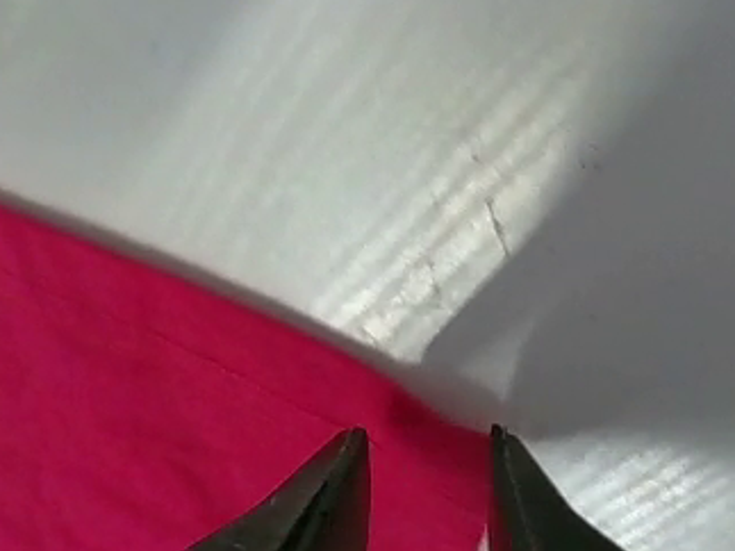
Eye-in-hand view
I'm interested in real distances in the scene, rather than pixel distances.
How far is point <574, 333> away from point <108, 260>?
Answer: ~8.8 centimetres
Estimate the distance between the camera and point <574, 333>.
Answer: ~13.9 centimetres
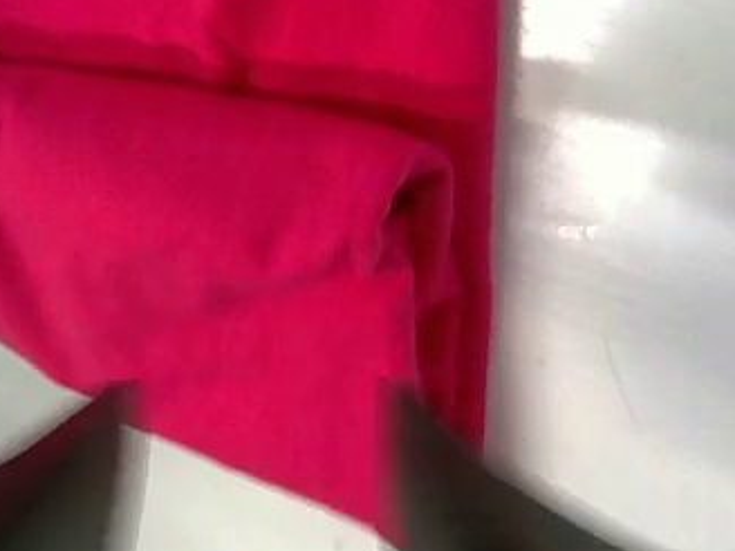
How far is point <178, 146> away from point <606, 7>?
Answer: ~10.0 centimetres
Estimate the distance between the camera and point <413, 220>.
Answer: ~19.3 centimetres
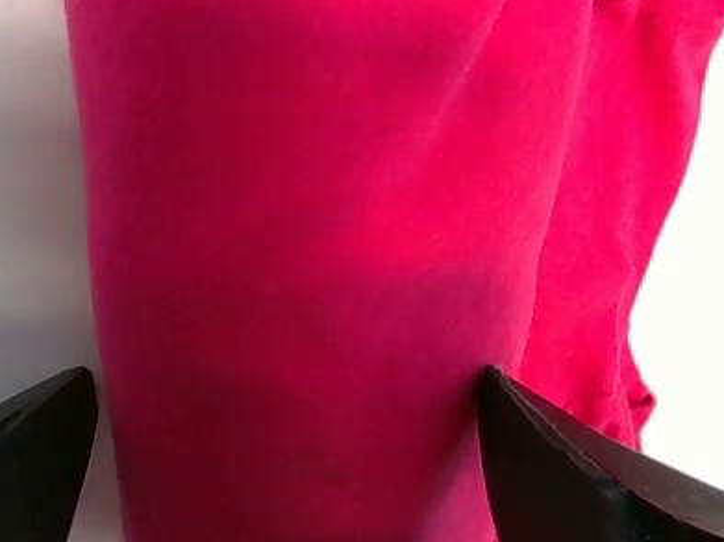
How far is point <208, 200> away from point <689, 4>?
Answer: ~14.9 centimetres
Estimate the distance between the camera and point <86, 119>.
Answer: ~11.2 centimetres
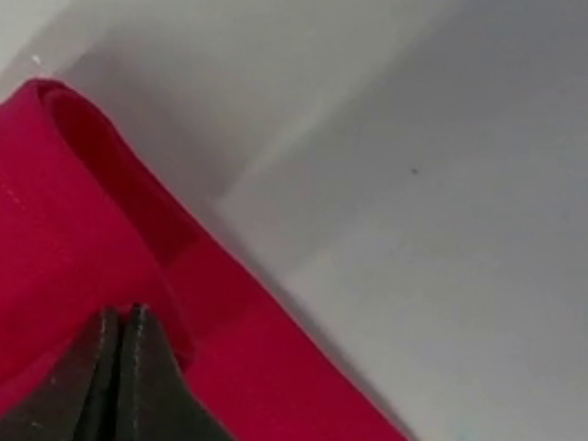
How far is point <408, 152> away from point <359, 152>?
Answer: ~1.1 centimetres
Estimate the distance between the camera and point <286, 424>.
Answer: ~20.4 centimetres
